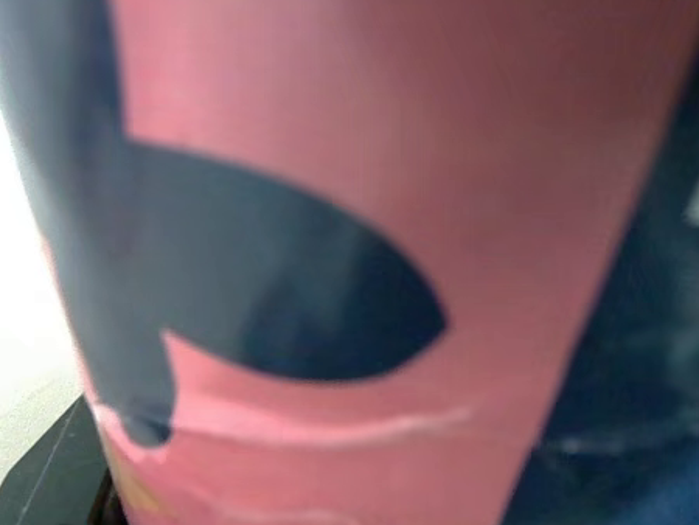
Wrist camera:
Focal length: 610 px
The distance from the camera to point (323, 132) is four centimetres.
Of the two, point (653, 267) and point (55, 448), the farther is point (55, 448).
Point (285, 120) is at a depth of four centimetres.
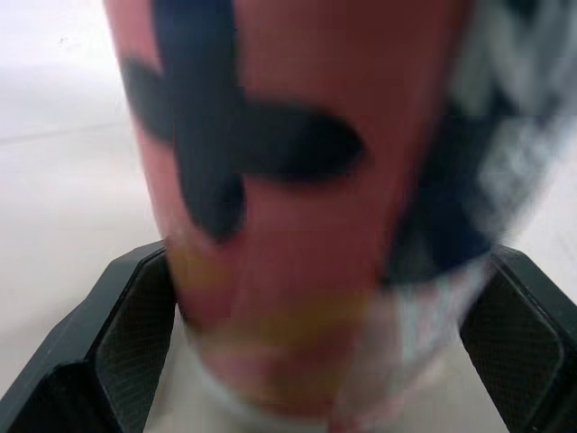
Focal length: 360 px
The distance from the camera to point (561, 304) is six centimetres.
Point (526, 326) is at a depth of six centimetres.
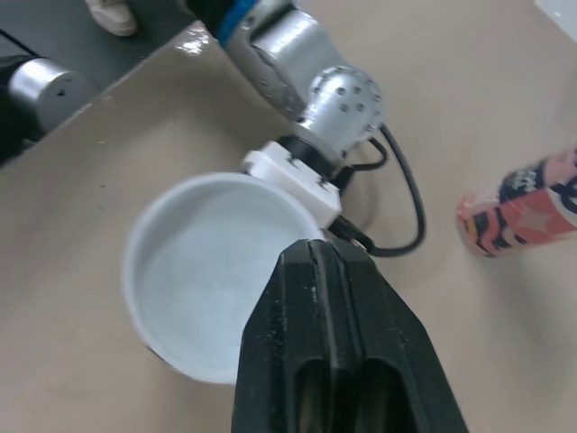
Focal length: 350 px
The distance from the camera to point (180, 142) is twenty-seven centimetres.
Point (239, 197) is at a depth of twelve centimetres.
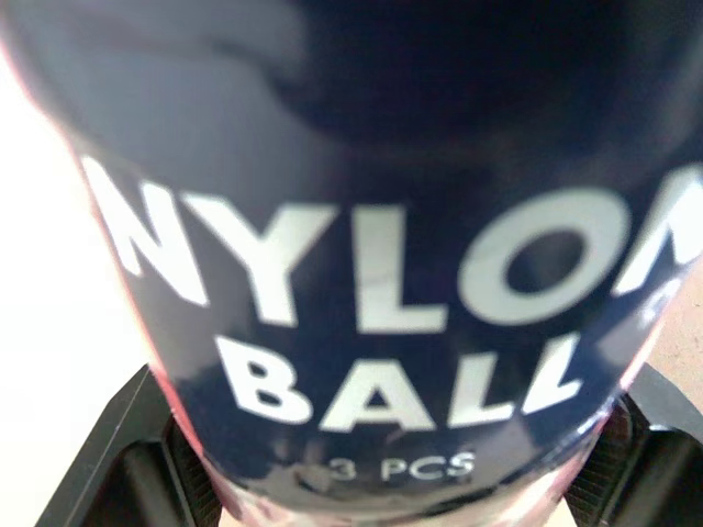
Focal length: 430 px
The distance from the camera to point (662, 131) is three centimetres.
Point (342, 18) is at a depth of three centimetres.
